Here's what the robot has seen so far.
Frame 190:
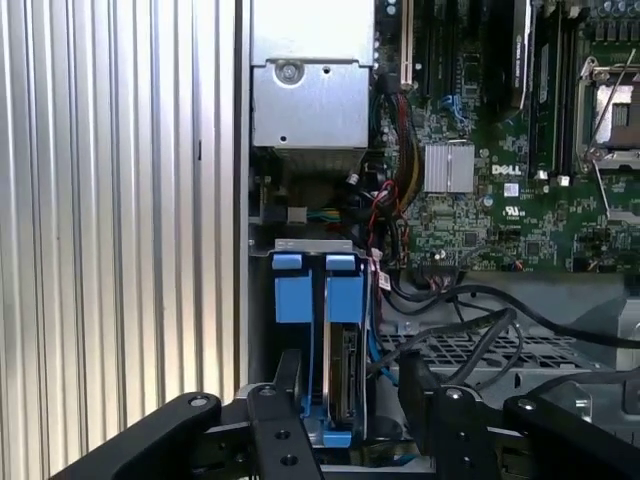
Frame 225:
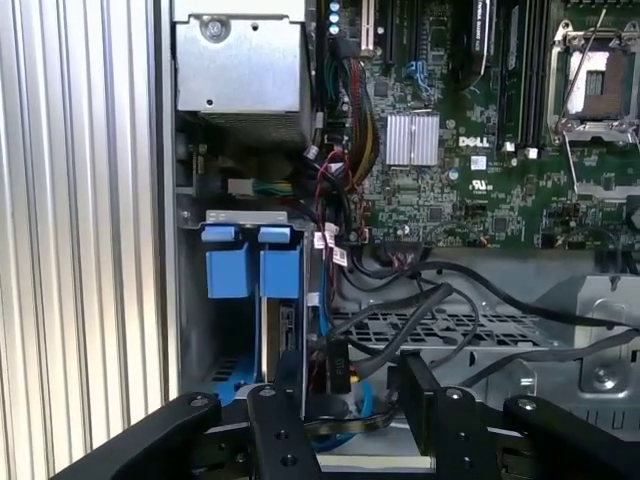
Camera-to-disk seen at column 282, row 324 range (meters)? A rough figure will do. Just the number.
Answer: 0.22
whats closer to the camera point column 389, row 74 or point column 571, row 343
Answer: point column 571, row 343
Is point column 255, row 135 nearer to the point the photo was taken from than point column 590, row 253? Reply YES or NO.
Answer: YES
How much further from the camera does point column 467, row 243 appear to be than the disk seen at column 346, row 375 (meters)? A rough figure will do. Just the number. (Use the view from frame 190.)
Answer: 0.12
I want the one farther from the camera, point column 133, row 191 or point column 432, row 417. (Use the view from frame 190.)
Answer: point column 133, row 191
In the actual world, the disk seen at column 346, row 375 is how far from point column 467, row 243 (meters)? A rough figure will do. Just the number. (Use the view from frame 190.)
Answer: 0.19
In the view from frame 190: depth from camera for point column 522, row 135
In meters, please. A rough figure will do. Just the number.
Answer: 0.35
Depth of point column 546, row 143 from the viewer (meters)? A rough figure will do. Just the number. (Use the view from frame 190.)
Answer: 0.33
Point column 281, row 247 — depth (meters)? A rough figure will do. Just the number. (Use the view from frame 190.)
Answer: 0.23
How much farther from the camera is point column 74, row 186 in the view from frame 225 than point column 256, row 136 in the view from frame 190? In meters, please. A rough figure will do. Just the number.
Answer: 0.16
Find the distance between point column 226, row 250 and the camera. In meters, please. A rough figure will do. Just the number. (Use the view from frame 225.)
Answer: 0.22
